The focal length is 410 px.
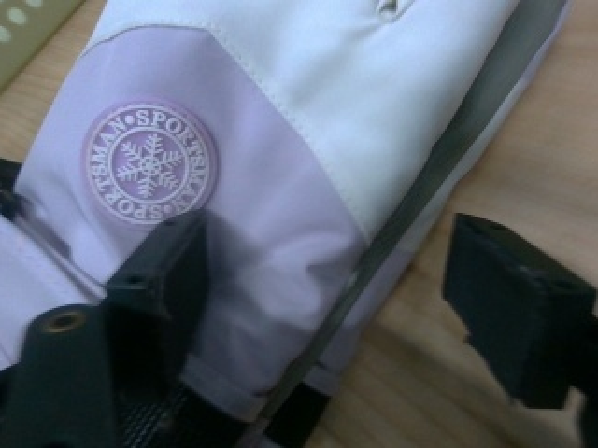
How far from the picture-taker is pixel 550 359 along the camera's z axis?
6.7 centimetres

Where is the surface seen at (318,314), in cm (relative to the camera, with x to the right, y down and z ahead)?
(0.4, 2.0, 9.1)

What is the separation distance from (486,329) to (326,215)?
4.0cm

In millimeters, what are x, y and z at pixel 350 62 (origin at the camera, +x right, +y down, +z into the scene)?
(12, -38, 96)

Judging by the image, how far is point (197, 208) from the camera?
3.80 inches

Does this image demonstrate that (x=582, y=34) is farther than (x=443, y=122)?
Yes

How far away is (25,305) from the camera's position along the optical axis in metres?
0.09

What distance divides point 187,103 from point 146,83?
0.035 ft

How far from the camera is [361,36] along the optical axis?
0.10 meters

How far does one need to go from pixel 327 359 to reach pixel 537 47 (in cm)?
11.4

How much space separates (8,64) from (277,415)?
27.5cm

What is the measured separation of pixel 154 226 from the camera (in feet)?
0.31

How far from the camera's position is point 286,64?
9.6cm

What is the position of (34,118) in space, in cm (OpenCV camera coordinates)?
(-15.1, -6.1, 22.6)

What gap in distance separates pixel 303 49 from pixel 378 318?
0.244ft

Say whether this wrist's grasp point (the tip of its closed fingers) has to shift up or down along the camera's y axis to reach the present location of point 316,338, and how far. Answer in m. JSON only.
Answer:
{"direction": "down", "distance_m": 0.019}

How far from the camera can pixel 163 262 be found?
72 millimetres

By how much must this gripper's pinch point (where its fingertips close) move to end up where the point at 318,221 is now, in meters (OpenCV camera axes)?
(-0.001, -0.009, -0.021)

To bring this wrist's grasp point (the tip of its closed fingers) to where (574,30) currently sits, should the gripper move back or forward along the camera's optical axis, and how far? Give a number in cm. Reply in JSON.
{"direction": "forward", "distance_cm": 2.7}

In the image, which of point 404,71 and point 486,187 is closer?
point 404,71

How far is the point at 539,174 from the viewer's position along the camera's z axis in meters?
0.12

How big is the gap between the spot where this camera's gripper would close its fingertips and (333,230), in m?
0.02

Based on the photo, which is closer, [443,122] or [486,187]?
[443,122]

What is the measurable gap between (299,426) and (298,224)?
4.9 cm

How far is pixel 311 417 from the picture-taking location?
9.8 centimetres
